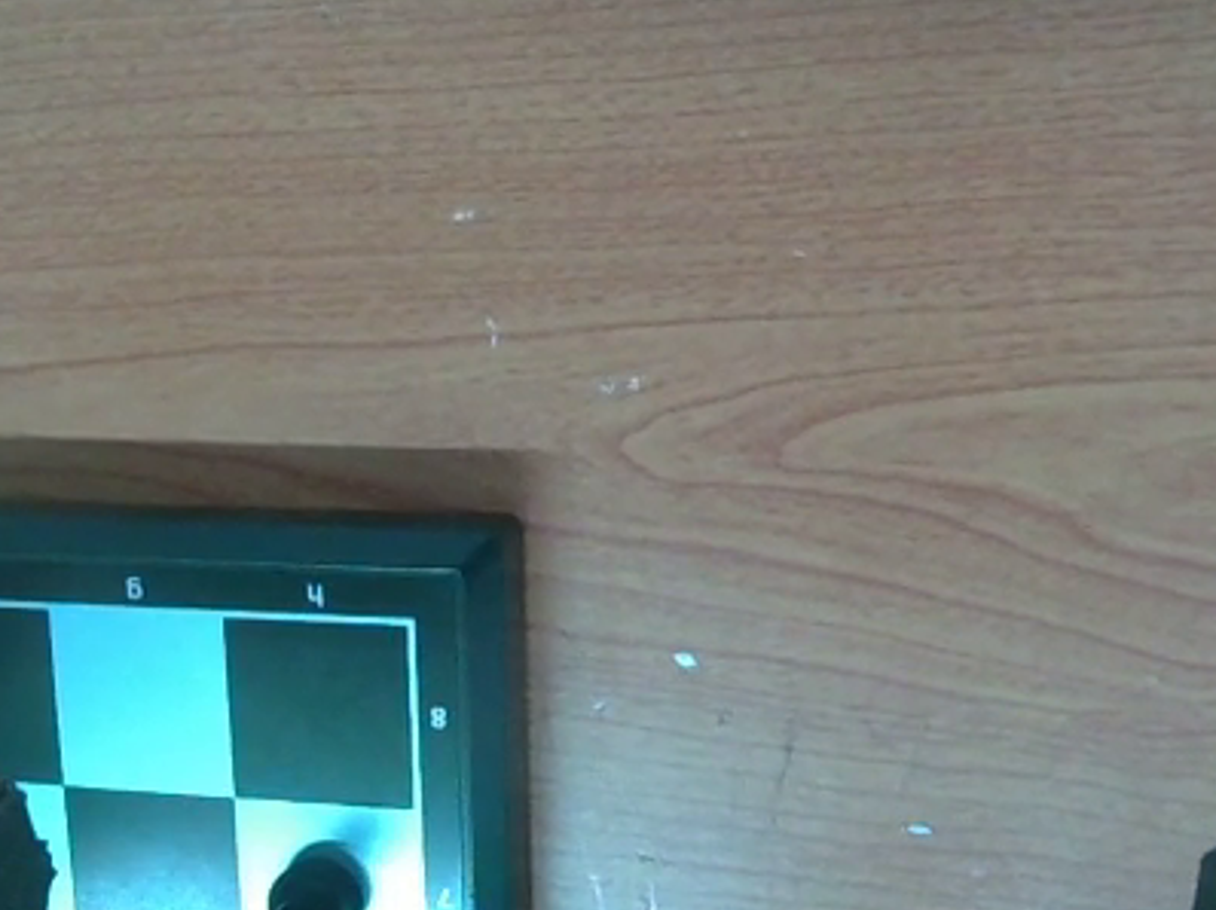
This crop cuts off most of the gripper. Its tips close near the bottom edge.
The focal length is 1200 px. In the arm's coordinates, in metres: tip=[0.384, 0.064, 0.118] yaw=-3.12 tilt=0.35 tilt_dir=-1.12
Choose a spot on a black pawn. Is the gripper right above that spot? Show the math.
Black pawn: at (319, 899)
Spot straight below the gripper: (728, 568)
Error right in the image ≈ -0.065 m
Error up in the image ≈ -0.053 m
Image right, in the arm's axes = (cos(yaw), sin(yaw)) = (cos(-3.12), sin(-3.12)) = (-1.000, -0.022)
Image up, in the arm's axes = (-sin(yaw), cos(yaw)) = (0.022, -1.000)
Move = error right × image right + error up × image up = -0.065 × (-1.000, -0.022) + (-0.053) × (0.022, -1.000) = (0.064, 0.054) m
New position = tip + move = (0.384, 0.064) + (0.064, 0.054) = (0.448, 0.118) m
Length of the move = √(0.064² + 0.054²) = 0.084 m
Lined up (within 0.02 m)? 0.084 ≥ 0.02, so no
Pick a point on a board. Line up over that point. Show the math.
Board: at (209, 694)
Spot straight below the gripper: (728, 568)
Error right in the image ≈ -0.084 m
Error up in the image ≈ -0.020 m
Image right, in the arm's axes = (cos(yaw), sin(yaw)) = (cos(-3.12), sin(-3.12)) = (-1.000, -0.022)
Image up, in the arm's axes = (-sin(yaw), cos(yaw)) = (0.022, -1.000)
Move = error right × image right + error up × image up = -0.084 × (-1.000, -0.022) + (-0.020) × (0.022, -1.000) = (0.084, 0.022) m
New position = tip + move = (0.384, 0.064) + (0.084, 0.022) = (0.468, 0.086) m
Length of the move = √(0.084² + 0.022²) = 0.087 m
Lined up to begin with (within 0.02 m)? 0.087 ≥ 0.02, so no
